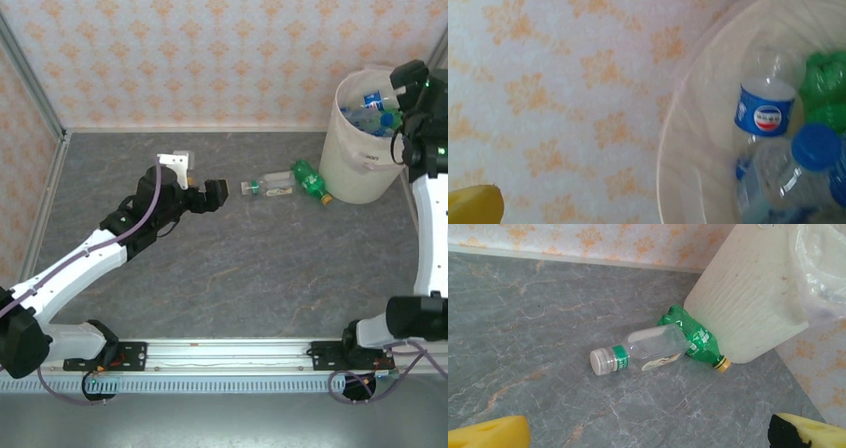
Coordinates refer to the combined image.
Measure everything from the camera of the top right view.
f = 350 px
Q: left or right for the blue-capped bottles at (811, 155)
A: right
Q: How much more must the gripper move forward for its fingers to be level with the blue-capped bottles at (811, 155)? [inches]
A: 5.0
